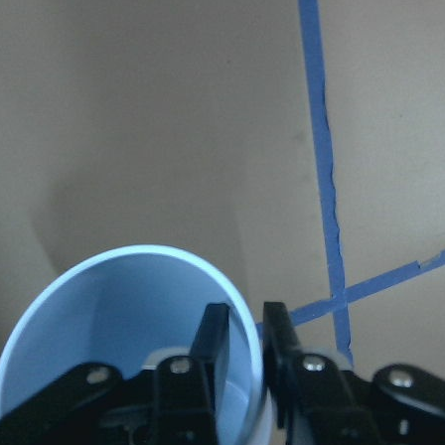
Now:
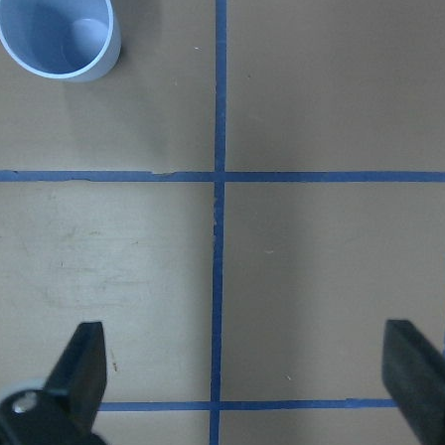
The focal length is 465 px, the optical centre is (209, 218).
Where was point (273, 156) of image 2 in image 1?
out of view
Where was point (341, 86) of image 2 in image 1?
[51, 225]
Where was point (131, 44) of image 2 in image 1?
out of view
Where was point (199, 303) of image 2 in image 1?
out of view
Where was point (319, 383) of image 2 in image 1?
out of view
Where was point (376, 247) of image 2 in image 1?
out of view
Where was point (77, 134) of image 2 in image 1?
out of view
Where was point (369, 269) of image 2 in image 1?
out of view
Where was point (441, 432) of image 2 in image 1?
on the gripper
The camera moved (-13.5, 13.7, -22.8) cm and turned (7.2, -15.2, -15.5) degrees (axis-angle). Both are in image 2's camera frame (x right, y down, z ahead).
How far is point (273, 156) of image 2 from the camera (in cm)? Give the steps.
Match in image 1: out of view, so can't triangulate
Depth ≈ 43.5 cm
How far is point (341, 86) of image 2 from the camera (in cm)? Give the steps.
Match in image 1: (51, 225)
Lens distortion: small
Corrected for the turn = (51, 225) rotated by (-7.2, 15.2, 15.5) degrees = (174, 257)
Parallax in y = 257 - 86 = 171 px
Pixels from centre = 257 - 218 = 39 px
Depth = (focal length * move down - pixels from centre * move ahead) / parallax = (465 * 13.7 - 39 * (-22.8)) / 171 = (6370.5 - (-889.2)) / 171 = 7259.7 / 171 = 42.5 cm
